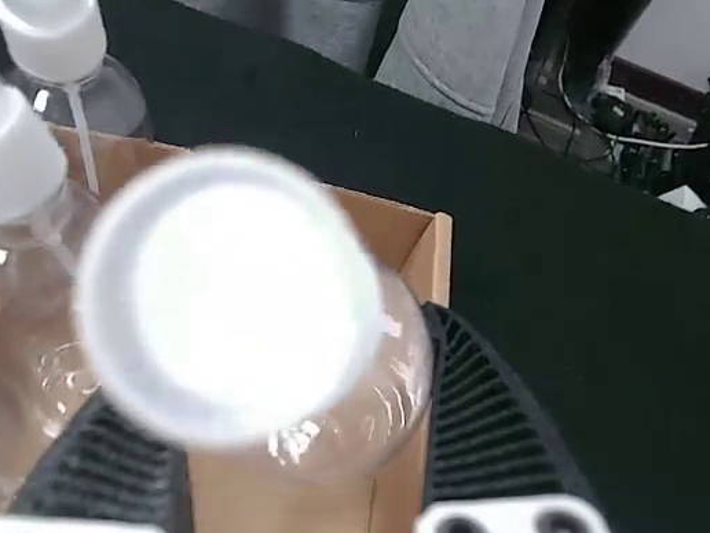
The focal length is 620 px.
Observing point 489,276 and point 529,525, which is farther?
point 489,276

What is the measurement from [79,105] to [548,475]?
0.484 ft

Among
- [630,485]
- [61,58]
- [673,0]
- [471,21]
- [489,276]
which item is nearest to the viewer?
[61,58]

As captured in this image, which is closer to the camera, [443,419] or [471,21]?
[443,419]

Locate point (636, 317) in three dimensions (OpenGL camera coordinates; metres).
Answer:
(0.128, -0.023, -0.290)

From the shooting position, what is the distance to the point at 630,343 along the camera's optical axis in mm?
281

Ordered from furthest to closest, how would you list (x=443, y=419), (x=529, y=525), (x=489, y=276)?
(x=489, y=276), (x=443, y=419), (x=529, y=525)

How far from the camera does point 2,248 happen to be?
14.1 cm

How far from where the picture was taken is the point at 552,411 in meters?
0.254

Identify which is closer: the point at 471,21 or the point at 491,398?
the point at 491,398

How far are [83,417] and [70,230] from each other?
64 millimetres

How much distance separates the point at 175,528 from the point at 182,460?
0.013 m

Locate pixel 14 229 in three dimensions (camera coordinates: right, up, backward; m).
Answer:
(-0.075, 0.008, -0.137)

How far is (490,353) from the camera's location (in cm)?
11.4

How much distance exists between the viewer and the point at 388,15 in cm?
57.3

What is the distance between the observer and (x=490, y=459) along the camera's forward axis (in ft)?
0.309

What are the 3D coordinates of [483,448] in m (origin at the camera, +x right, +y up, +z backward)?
(0.019, -0.027, -0.096)

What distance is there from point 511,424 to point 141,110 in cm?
14.4

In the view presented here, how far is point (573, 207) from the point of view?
32.2 centimetres

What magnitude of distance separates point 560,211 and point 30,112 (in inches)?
10.20

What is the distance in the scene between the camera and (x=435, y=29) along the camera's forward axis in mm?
555

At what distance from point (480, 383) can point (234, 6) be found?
54.1cm

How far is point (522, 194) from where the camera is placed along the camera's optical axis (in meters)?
0.325
